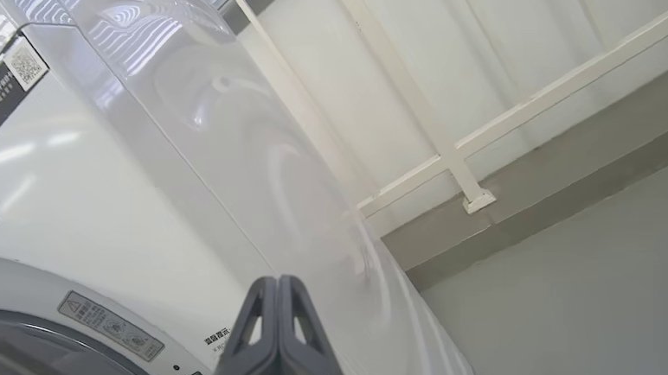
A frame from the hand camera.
Pixel (x=390, y=225) — depth, in centimetres? No need to be exact. 118
Judging from the image, how far is the white railing seen at (x=447, y=162) from pixel (x=102, y=266), in centimetres? No need to be exact. 88
Need to know how much deeper the white railing seen at (x=447, y=162) is than pixel (x=164, y=121). Measure in centimetres. No need to be exact. 76
